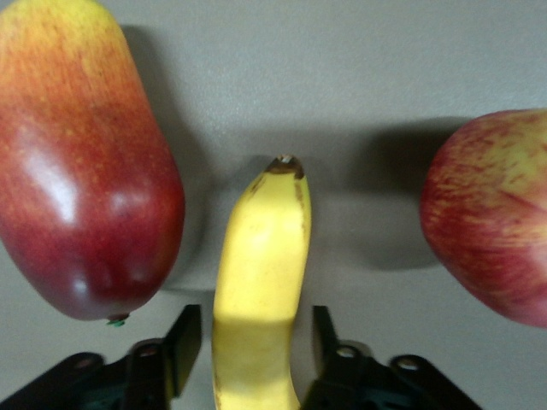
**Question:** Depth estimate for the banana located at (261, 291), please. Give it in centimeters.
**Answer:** Close to 12.6 centimeters.

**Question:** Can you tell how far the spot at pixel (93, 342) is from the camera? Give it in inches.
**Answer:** I'd say 6.9 inches.

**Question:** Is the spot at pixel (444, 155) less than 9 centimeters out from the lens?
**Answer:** nope

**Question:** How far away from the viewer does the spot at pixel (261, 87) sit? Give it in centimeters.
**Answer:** About 14.4 centimeters.

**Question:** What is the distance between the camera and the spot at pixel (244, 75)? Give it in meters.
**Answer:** 0.143 meters.

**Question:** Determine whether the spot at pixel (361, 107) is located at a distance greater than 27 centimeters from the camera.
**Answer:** nope

